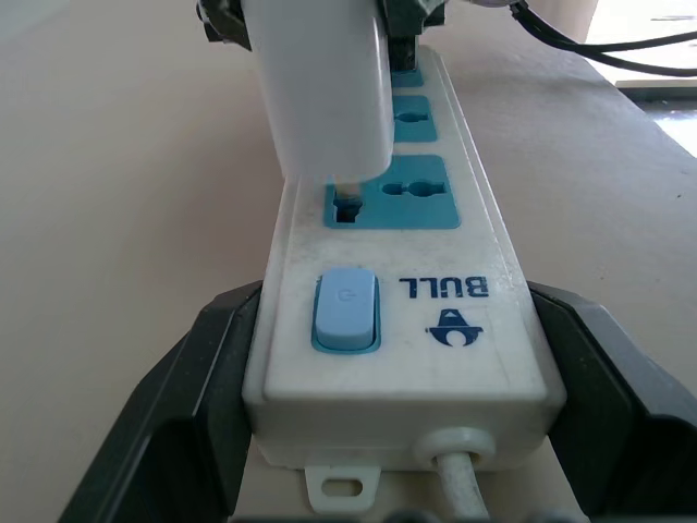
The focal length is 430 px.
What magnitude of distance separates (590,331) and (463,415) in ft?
0.084

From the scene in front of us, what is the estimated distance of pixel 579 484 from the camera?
0.071 meters

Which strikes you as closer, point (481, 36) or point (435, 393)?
point (435, 393)

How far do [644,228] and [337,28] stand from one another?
0.137 metres

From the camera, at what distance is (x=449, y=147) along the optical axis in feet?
0.424

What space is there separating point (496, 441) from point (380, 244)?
4.7 cm

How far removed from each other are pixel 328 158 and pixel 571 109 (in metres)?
0.183

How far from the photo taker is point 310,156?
3.51 inches

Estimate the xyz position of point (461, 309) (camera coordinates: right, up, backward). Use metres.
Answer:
(0.022, -0.009, -0.085)

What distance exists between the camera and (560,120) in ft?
0.687

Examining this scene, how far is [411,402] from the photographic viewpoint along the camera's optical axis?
2.84 inches

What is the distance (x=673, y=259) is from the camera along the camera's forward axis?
14.0 centimetres

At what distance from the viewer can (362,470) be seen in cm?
9.1

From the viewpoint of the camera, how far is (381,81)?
0.080 meters

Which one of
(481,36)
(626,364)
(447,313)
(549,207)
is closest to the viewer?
(626,364)

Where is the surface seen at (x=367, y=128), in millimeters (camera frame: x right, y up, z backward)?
(4, 27, -85)

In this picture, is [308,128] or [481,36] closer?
[308,128]

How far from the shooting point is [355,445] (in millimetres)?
83

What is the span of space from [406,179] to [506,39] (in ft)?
0.753

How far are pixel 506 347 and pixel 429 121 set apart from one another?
8.7 centimetres

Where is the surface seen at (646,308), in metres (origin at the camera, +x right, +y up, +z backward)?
(0.088, -0.013, -0.125)

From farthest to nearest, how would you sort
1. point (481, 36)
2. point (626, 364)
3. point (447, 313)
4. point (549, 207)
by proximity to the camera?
1. point (481, 36)
2. point (549, 207)
3. point (447, 313)
4. point (626, 364)

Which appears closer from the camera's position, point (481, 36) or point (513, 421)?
point (513, 421)
